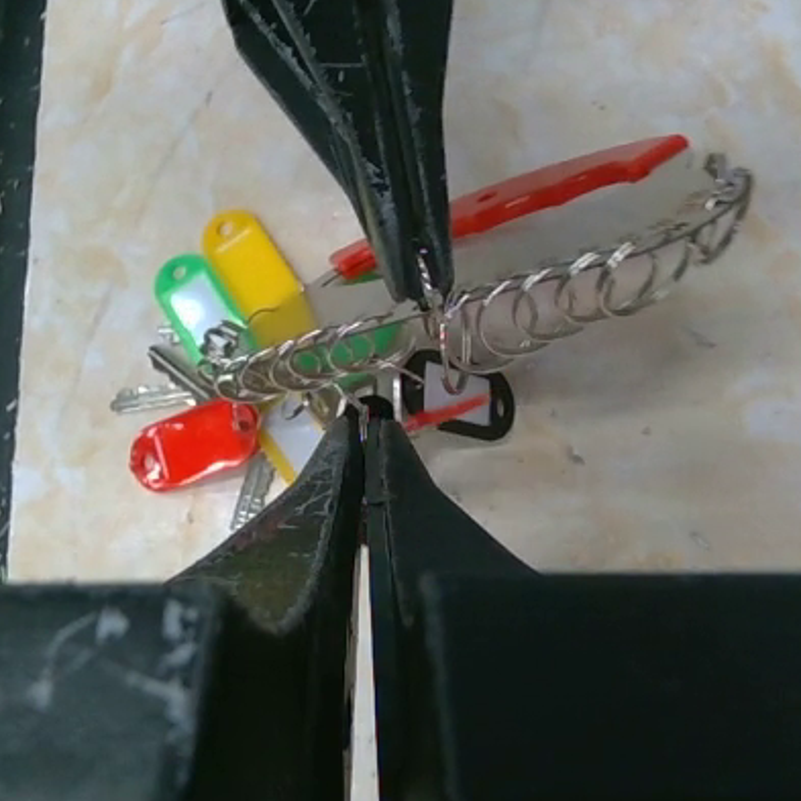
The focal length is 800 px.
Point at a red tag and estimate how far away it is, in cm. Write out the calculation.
Location: (212, 437)
Opposite edges: (184, 413), (208, 476)
Size in the image = sqrt((208 - 184)^2 + (476 - 413)^2) = 67 px
Physical size ≈ 2.1 cm
Distance = focal length * physical size / size in the image = 800 * 2.1 / 67 = 25.1 cm
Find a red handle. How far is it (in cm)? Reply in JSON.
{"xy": [547, 186], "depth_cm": 21.6}
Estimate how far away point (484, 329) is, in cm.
17.0
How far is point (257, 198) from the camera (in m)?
0.283
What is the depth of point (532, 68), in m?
0.280
